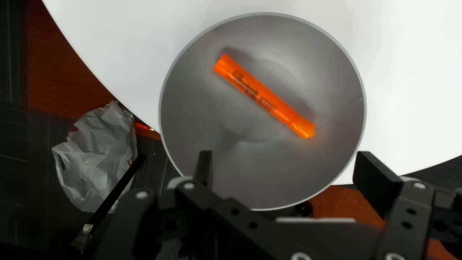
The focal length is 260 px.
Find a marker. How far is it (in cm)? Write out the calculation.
Position in the image: (264, 96)
Opposite edges: (217, 60), (312, 137)
Size in the image = sqrt((312 - 217)**2 + (137 - 60)**2) = 122 px
Real size ~ 12.4 cm
Distance = focal length * real size / size in the image = 260 * 12.4 / 122 = 26.4 cm
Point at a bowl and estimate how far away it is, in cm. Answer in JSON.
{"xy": [191, 119], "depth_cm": 25.1}
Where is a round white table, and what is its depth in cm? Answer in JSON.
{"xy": [404, 79], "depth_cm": 27.4}
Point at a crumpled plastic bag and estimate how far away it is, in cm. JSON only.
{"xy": [99, 155], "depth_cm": 87.3}
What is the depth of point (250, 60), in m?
0.264
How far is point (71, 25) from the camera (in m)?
0.251
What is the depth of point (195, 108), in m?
0.257
